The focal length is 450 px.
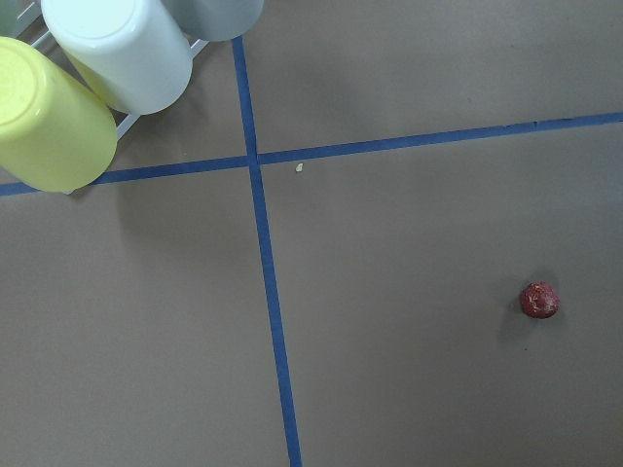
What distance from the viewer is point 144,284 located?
37.7cm

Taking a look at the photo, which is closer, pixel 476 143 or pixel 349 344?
pixel 349 344

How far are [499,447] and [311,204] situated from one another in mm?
263

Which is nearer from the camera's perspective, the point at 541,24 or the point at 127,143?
the point at 127,143

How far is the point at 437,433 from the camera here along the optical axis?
383mm

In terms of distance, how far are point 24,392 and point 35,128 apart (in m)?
0.23

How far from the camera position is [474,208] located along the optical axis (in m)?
0.41

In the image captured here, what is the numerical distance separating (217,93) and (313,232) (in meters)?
0.15

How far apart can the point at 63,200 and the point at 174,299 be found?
125mm

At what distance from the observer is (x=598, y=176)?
0.42 m

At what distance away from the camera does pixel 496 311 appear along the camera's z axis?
40.0 cm

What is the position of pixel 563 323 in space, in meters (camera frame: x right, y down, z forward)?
(0.224, 0.078, 0.404)

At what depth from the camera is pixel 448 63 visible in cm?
42.4

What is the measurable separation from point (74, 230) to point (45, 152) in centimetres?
13.9

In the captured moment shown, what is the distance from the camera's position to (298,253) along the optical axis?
391 mm

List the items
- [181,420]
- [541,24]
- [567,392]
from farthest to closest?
[541,24]
[567,392]
[181,420]

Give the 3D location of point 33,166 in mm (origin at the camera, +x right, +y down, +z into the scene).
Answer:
(-163, -41, 264)

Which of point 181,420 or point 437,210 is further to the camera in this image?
point 437,210

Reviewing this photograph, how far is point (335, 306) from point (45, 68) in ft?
0.87

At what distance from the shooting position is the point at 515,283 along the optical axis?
404 millimetres

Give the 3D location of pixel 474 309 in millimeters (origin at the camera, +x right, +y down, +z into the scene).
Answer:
(143, 65, 398)

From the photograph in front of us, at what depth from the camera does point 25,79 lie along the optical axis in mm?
231

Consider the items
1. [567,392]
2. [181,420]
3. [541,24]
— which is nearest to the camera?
[181,420]
